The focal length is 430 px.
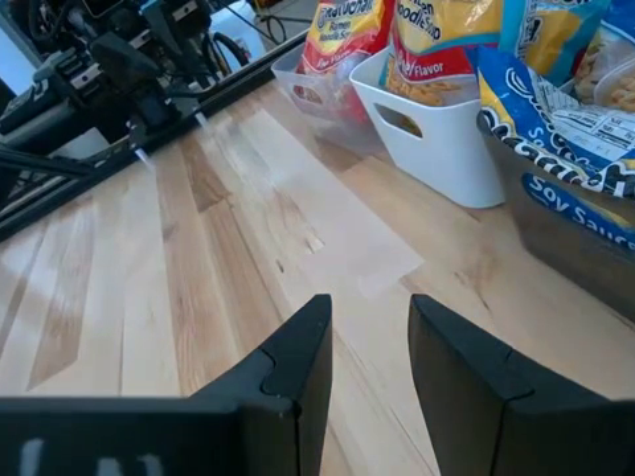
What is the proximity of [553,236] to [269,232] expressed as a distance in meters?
0.220

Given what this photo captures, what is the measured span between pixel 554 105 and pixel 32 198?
0.789 metres

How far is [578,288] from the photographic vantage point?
203 millimetres

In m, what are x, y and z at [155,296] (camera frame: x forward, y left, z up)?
(0.363, 0.136, -0.050)

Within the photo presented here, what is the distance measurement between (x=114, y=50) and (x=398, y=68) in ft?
1.152

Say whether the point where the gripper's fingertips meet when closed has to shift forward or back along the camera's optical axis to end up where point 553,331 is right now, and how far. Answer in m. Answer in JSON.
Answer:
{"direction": "forward", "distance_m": 0.084}

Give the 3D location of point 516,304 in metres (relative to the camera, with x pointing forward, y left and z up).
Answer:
(0.211, -0.101, -0.034)

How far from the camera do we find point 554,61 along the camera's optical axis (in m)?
0.214

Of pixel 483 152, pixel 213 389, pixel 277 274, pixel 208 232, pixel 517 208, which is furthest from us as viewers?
pixel 208 232

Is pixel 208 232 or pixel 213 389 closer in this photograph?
pixel 213 389

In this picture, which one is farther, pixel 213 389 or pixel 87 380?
pixel 87 380

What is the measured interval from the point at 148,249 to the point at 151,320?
11.0 centimetres

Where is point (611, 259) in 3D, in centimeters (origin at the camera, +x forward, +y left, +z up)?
(17.2, -12.3, -0.9)

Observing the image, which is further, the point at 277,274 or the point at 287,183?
the point at 287,183

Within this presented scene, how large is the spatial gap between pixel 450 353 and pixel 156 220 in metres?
0.449

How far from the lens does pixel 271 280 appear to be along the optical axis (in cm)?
31.1

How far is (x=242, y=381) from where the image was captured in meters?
0.063

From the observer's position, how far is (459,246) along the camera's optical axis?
0.837ft

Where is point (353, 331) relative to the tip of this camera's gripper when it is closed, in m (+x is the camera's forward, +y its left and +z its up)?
(0.137, -0.007, -0.035)

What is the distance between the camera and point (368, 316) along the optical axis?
248 millimetres

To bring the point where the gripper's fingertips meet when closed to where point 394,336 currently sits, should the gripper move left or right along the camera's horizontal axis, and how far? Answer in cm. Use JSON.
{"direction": "right", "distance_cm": 2.8}

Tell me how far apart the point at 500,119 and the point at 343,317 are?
0.140m

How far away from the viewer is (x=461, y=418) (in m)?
0.070

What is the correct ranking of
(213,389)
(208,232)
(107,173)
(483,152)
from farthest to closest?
(107,173)
(208,232)
(483,152)
(213,389)

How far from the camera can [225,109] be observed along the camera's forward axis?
66.1 cm

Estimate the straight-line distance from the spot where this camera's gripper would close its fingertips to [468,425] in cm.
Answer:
4.4

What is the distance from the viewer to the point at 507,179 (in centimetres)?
21.0
